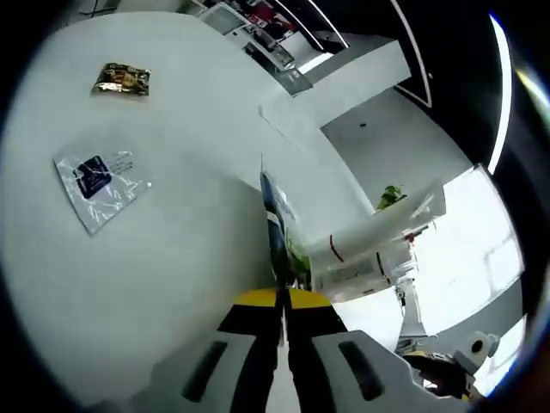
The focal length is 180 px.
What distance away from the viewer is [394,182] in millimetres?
2270

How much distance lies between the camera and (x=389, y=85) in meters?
2.037

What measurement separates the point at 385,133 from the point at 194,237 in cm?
336.8

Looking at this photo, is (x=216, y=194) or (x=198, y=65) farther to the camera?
(x=198, y=65)

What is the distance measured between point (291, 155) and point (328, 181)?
0.188 metres

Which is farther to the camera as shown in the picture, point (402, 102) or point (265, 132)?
point (402, 102)

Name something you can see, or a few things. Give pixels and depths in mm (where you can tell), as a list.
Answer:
- dark blue label (98,186)
- white table (172,283): 85 mm
- brown-gold packet (122,80)

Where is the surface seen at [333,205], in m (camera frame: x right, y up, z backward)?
(0.132, 0.002, -0.420)

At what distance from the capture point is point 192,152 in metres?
0.144

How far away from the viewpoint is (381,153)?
2534 millimetres

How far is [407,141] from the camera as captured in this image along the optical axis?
227.7 centimetres

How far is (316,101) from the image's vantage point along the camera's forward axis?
2.403m

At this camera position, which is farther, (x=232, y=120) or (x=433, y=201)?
(x=232, y=120)

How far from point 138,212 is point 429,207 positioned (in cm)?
25.7

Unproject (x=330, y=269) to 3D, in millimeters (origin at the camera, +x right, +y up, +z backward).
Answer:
(62, -76, -202)

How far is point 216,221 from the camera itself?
134mm

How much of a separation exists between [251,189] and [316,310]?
0.453 feet

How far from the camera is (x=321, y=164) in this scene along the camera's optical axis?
52.6 cm
